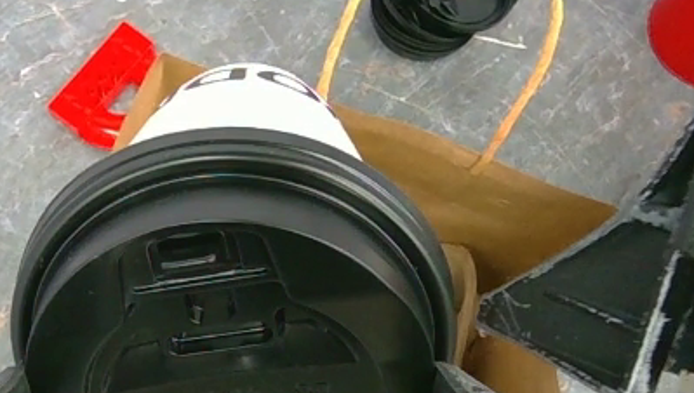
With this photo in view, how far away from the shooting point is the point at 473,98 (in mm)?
656

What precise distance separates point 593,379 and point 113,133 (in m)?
0.43

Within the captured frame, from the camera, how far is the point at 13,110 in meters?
0.59

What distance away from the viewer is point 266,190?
0.414ft

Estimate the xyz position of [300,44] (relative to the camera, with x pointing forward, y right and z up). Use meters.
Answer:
(0.650, -0.042, 0.126)

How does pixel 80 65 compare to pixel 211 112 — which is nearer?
pixel 211 112

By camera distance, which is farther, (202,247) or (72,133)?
(72,133)

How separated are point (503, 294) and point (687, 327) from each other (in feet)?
0.22

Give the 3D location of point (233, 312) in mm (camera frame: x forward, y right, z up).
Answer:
(126, -19, -20)

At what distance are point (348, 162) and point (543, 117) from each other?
552 mm

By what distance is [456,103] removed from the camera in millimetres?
652

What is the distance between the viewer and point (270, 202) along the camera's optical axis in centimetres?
12.4

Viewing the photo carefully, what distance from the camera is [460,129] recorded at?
64.5 centimetres

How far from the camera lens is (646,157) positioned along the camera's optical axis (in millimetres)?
660

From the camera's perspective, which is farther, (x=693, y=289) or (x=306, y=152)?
(x=693, y=289)

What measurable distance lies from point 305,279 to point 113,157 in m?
0.04

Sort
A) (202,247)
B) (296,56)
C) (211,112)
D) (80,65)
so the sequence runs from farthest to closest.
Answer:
(296,56), (80,65), (211,112), (202,247)

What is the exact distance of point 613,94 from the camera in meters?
0.68

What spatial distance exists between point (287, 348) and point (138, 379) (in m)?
0.03

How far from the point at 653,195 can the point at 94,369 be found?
0.20 metres

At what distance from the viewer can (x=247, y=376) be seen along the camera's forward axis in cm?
13.1

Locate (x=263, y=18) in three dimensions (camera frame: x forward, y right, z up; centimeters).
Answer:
(65.3, -7.3, 14.9)

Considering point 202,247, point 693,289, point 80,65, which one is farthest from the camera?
point 80,65
